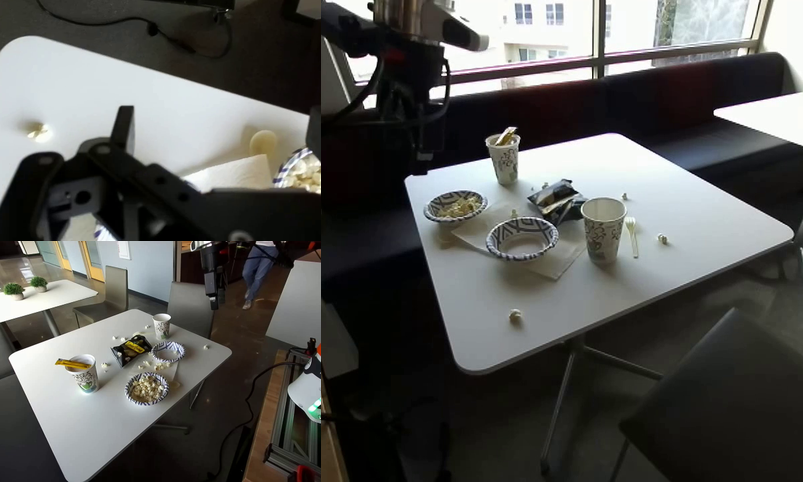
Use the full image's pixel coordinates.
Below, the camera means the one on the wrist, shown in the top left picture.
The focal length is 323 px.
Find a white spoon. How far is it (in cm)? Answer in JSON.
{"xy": [263, 142], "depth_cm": 43.9}
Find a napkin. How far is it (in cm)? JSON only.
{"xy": [238, 174], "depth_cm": 43.7}
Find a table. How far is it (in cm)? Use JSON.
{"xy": [73, 87], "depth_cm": 40.7}
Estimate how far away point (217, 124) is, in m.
0.434
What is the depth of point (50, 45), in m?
0.400
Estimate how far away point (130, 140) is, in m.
0.136
